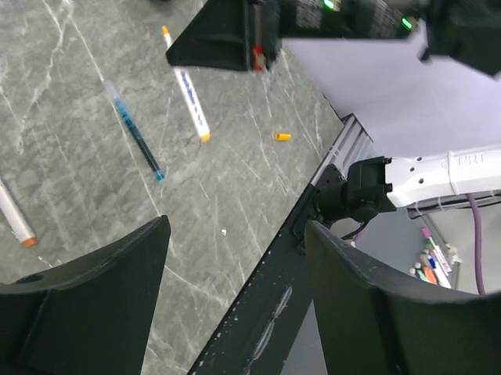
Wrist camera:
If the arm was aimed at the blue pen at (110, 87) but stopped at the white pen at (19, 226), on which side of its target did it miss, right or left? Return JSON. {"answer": "left"}
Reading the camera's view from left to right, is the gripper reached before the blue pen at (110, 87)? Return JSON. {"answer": "no"}
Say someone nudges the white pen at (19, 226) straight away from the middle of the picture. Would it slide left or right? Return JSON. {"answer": "left"}
